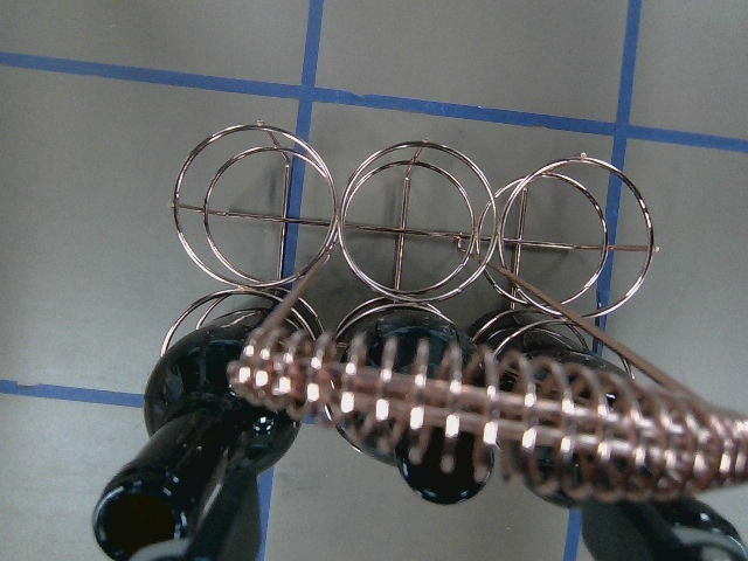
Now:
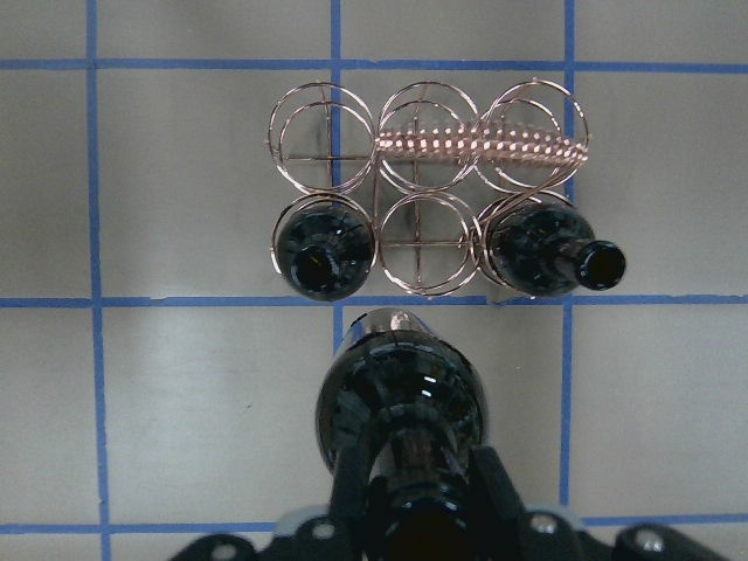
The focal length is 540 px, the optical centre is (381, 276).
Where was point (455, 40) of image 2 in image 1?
[471, 80]
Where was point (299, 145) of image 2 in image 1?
[244, 197]
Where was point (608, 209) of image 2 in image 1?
[653, 329]
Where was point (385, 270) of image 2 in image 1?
hidden
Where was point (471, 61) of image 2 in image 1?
[490, 110]
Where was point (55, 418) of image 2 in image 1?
out of view
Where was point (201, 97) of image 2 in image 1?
[117, 118]
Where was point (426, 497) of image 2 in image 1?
moved
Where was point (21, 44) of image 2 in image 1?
out of view
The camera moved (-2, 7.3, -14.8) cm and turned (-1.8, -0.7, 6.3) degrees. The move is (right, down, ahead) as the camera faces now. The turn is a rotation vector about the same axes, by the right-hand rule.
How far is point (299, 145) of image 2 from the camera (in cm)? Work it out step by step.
Match in image 1: (244, 197)
Lens distortion: small
Corrected for the turn = (244, 197) rotated by (1.8, 0.7, -6.3) degrees = (242, 195)
Parallax in x = 242 - 299 = -57 px
Pixels from centre = 242 - 381 = -139 px
Depth = (focal length * move right - pixels from centre * move ahead) / parallax = (540 * (-2) - (-139) * (-14.8)) / (-57) = (-1080 - 2057.2) / (-57) = -3137.2 / (-57) = 55.0 cm
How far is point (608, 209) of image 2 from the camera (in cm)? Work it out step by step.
Match in image 1: (653, 329)
Lens distortion: small
Corrected for the turn = (653, 329) rotated by (1.8, 0.7, -6.3) degrees = (664, 282)
Parallax in y = 282 - 209 = 73 px
Pixels from centre = 282 - 276 = 6 px
Depth = (focal length * move down - pixels from centre * move ahead) / parallax = (540 * 7.3 - 6 * (-14.8)) / 73 = (3942 - (-88.8)) / 73 = 4030.8 / 73 = 55.2 cm
